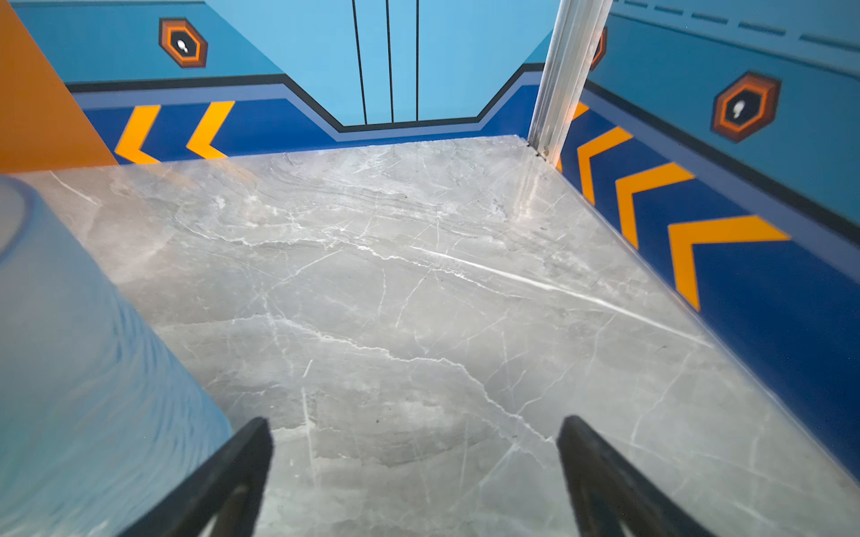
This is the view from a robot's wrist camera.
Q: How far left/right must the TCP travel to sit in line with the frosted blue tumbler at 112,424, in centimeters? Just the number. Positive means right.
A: -8.9
